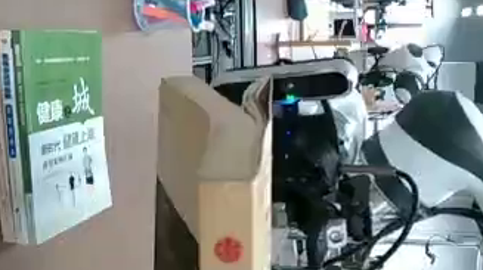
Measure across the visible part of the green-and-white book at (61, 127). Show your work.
Actual span: about 23.5 cm
Opposite edges: (55, 31), (68, 227)
Span in the image = sqrt((68 - 55)^2 + (227 - 31)^2) = 196 px
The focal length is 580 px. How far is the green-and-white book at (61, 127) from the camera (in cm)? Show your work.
Depth = focal length * actual span / span in the image = 580 * 23.5 / 196 = 69.5 cm
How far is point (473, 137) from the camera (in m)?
0.533
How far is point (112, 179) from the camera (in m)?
0.907
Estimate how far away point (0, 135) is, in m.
0.619
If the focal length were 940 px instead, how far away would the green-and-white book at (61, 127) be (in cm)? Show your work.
Depth = focal length * actual span / span in the image = 940 * 23.5 / 196 = 112.7 cm
